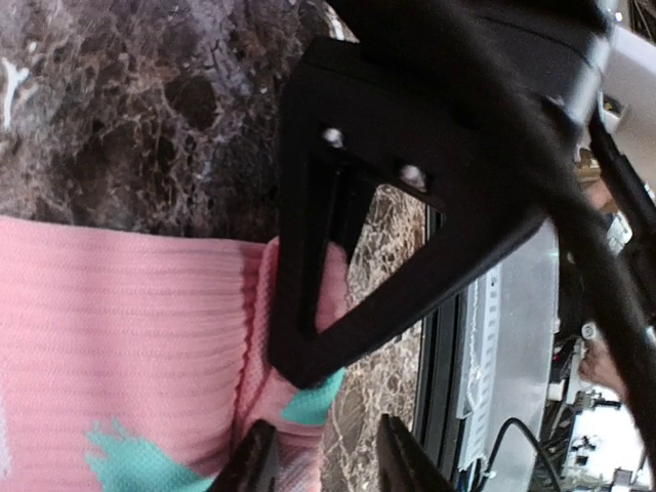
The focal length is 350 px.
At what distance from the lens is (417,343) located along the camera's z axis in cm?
16.9

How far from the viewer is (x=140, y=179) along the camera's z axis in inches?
3.14

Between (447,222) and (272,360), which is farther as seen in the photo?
(272,360)

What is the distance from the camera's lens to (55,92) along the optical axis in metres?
0.062

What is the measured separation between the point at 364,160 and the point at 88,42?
0.078 metres

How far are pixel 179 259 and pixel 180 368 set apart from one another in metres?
0.027

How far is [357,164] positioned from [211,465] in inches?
3.41

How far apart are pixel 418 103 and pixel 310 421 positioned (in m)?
0.087

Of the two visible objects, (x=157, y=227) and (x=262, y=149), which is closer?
(x=157, y=227)

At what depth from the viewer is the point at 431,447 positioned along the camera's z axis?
0.182 meters

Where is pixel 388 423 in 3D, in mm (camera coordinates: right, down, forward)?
(18, 47, 84)

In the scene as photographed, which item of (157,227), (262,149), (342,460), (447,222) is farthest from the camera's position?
(342,460)

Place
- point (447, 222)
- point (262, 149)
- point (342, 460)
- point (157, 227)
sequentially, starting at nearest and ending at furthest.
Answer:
point (447, 222) → point (157, 227) → point (262, 149) → point (342, 460)

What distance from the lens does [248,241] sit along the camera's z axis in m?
0.103

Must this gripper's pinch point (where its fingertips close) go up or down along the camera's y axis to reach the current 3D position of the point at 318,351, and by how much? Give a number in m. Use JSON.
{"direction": "up", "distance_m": 0.028}

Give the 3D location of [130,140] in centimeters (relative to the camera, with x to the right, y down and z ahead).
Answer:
(-4.8, -2.7, 7.7)

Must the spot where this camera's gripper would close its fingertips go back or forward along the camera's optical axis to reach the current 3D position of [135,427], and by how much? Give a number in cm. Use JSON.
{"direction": "back", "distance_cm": 2.7}

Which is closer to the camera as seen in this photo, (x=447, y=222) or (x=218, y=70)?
(x=447, y=222)

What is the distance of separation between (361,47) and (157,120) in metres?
0.055

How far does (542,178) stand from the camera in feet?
0.154

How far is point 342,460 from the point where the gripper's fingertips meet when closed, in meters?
0.051

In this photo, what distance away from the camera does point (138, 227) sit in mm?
79

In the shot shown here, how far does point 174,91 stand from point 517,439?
1.587ft

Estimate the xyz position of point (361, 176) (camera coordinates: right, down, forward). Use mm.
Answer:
(12, -21, 103)

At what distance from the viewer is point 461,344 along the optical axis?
0.207 m

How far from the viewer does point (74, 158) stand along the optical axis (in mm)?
67

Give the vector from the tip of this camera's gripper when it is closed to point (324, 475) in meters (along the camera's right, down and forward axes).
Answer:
(-0.001, 0.037, 0.028)
